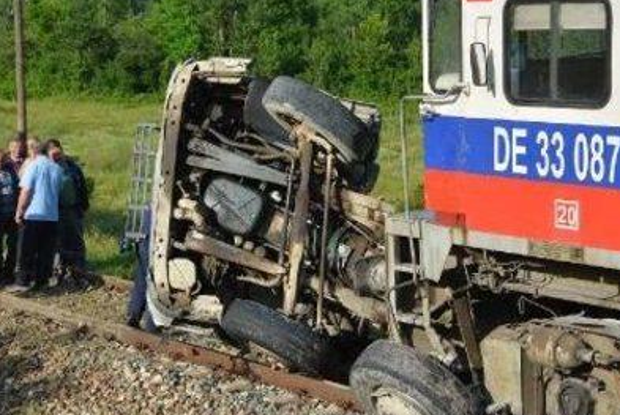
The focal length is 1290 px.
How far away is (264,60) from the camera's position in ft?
182

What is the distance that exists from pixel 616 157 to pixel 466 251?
1552 millimetres

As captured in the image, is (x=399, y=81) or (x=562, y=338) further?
(x=399, y=81)

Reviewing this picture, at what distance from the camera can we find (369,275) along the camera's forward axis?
10.1 metres

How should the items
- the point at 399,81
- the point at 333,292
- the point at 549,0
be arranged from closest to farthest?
the point at 549,0
the point at 333,292
the point at 399,81

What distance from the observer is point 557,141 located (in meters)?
8.22

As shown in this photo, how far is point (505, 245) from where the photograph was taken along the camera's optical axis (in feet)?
28.4

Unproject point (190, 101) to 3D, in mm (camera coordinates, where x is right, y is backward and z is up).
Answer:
(-1036, -11216, 914)

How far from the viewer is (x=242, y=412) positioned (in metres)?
9.75

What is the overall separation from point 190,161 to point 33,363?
7.83ft

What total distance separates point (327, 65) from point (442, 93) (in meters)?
46.6

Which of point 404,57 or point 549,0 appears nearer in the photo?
point 549,0

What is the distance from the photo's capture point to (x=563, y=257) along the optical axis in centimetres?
827

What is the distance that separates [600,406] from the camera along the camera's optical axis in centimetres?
835

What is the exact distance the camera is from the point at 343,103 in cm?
1092

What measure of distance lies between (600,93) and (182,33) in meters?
52.5

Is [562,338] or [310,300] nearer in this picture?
[562,338]

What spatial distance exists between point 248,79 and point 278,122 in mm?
666

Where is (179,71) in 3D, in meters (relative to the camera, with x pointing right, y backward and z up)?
(-1.13, -11.18, 1.17)

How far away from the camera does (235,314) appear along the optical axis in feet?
34.8

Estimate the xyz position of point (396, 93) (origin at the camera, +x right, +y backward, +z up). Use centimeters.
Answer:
(359, -5350, 470)

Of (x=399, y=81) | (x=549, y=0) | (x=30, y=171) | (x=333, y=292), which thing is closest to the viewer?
(x=549, y=0)

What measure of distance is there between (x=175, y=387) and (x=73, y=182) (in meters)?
5.01
